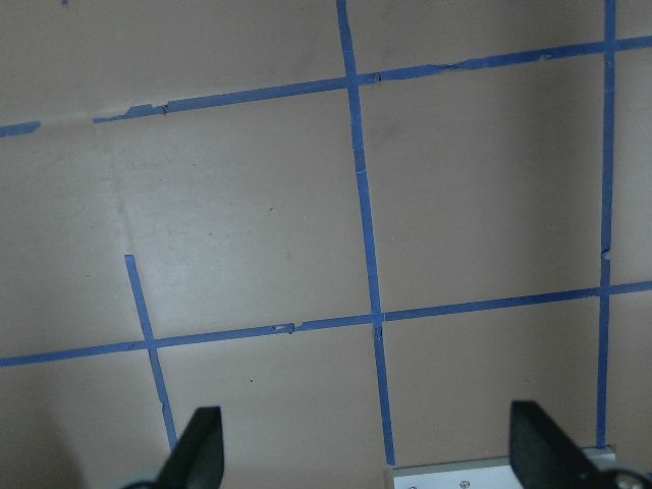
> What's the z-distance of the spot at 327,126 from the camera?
Approximately 17.9 inches.
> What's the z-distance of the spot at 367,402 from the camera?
Approximately 20.9 inches.
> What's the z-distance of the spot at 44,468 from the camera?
Approximately 22.0 inches.
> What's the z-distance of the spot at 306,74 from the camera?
Approximately 17.4 inches.
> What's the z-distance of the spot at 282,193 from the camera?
Approximately 18.6 inches.
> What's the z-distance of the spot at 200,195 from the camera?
Approximately 18.6 inches.
